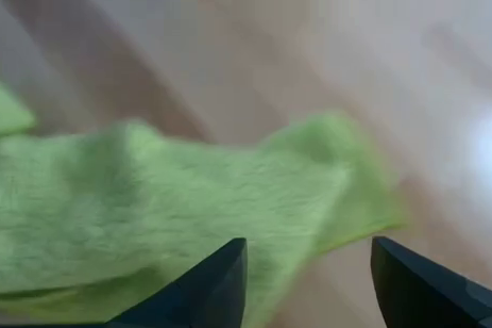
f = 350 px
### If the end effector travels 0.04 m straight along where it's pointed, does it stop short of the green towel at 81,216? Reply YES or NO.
YES.

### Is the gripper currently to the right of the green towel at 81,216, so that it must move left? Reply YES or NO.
YES.

